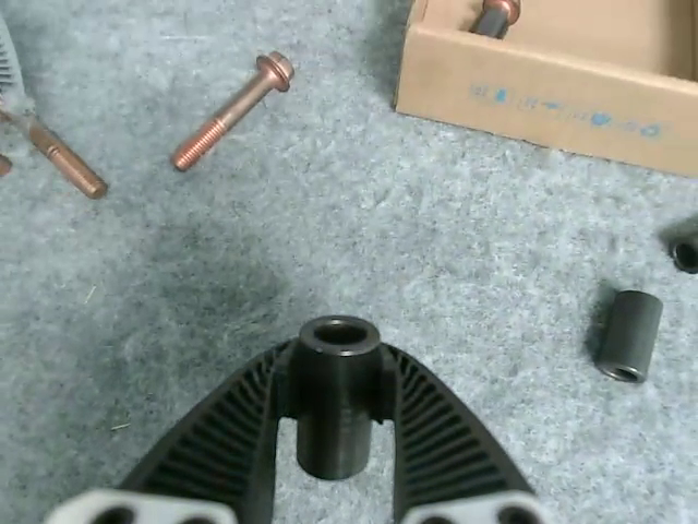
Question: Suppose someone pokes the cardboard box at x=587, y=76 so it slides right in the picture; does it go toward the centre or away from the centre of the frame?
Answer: away from the centre

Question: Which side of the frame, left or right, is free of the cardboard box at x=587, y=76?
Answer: left

